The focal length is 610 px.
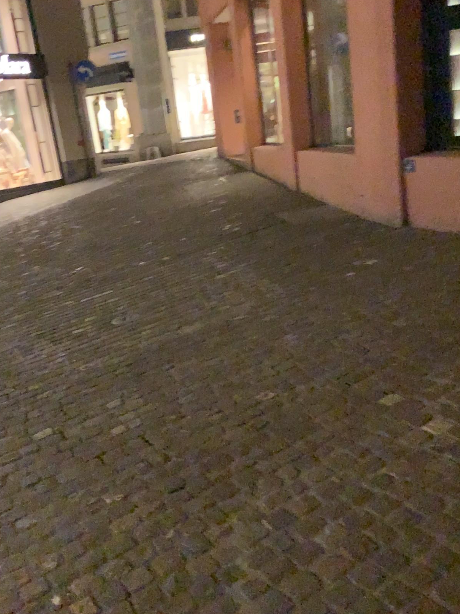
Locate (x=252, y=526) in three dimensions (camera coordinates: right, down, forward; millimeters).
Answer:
(77, 757, 2120)

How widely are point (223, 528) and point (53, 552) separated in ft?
2.03

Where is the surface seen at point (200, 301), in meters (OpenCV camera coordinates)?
(-0.23, -0.04, 4.78)

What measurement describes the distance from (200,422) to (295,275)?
89.1 inches

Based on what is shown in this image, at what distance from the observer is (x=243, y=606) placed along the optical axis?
1.78 m

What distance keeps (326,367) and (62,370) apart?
5.78 feet

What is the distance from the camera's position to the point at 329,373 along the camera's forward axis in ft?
10.3

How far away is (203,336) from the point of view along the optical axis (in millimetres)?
4038

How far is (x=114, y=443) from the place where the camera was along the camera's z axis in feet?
9.53

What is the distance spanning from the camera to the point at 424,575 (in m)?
1.74

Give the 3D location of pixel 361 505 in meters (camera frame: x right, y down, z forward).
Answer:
(0.45, 0.68, 2.09)

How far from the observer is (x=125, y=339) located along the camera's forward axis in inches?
169

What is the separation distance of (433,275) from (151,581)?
10.0ft

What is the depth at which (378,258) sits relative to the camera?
4.92 metres

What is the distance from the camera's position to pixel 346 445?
248cm

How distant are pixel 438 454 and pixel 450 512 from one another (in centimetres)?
34

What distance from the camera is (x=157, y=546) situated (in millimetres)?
2123

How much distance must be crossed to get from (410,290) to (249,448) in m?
1.99
